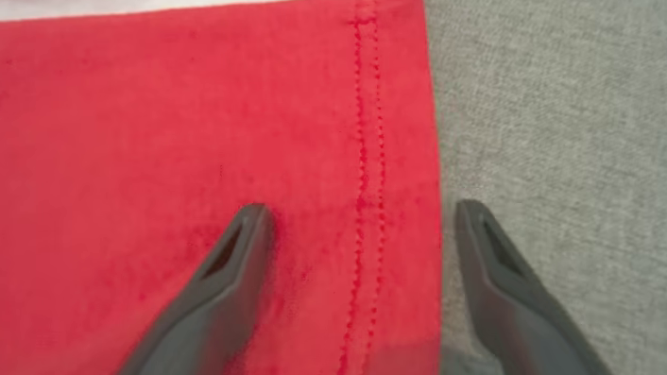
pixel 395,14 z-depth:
0.120 metres
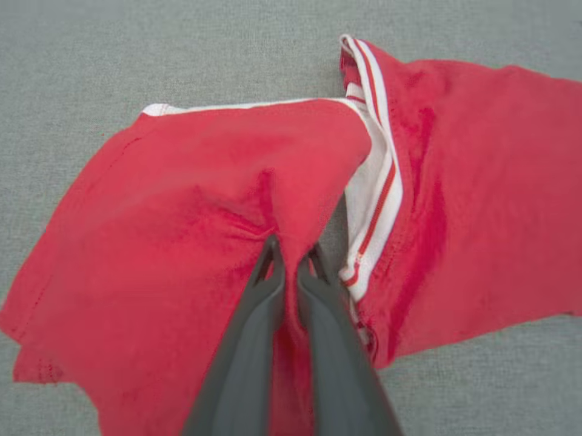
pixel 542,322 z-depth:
0.169 metres
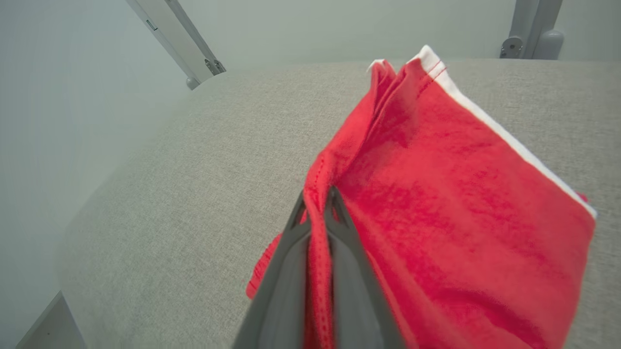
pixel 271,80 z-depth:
0.404 metres
